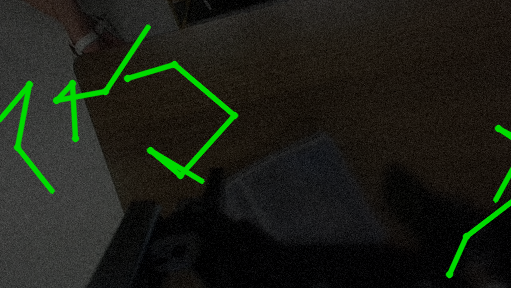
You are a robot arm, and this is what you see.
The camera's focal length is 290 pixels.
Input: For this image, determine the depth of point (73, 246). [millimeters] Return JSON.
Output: {"result_mm": 1266}
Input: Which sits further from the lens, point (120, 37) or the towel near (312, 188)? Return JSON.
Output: {"result": "point (120, 37)"}
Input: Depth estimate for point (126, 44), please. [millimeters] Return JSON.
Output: {"result_mm": 375}
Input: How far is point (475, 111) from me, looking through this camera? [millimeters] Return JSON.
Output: {"result_mm": 371}
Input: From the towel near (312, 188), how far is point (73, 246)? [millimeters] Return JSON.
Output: {"result_mm": 1299}
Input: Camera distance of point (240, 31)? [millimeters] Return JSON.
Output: {"result_mm": 363}
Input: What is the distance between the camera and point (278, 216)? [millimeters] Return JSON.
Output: {"result_mm": 377}
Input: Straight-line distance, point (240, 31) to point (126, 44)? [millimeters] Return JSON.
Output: {"result_mm": 147}
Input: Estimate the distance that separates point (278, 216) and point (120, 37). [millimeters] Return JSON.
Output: {"result_mm": 951}
